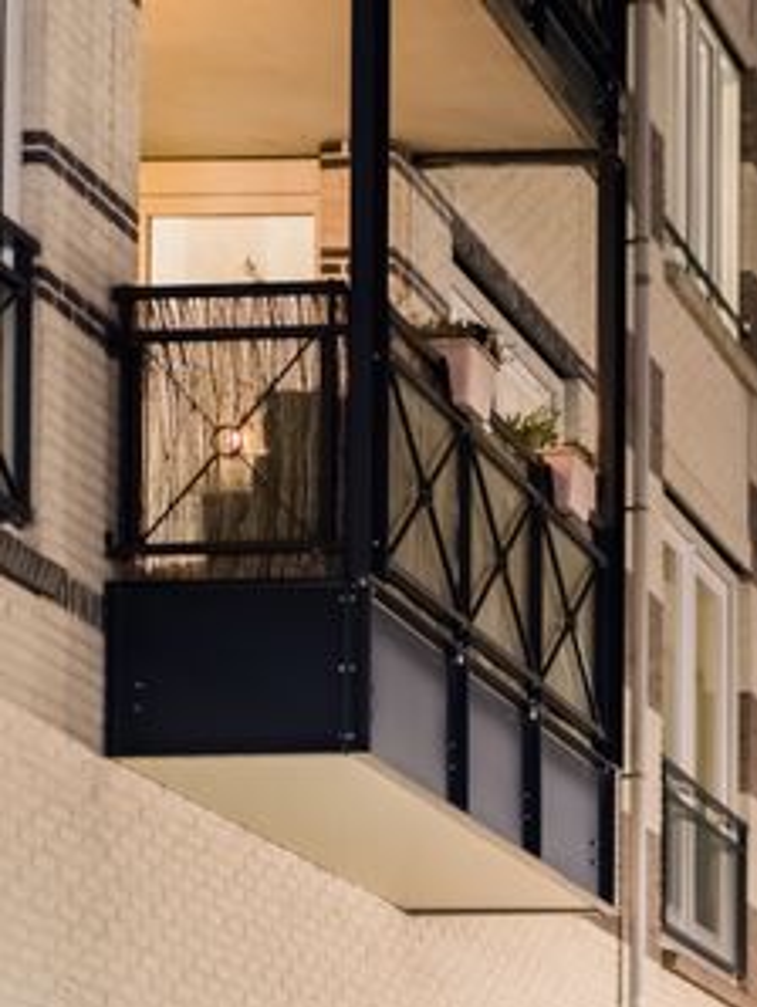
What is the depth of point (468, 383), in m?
20.59
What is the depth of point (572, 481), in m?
22.48
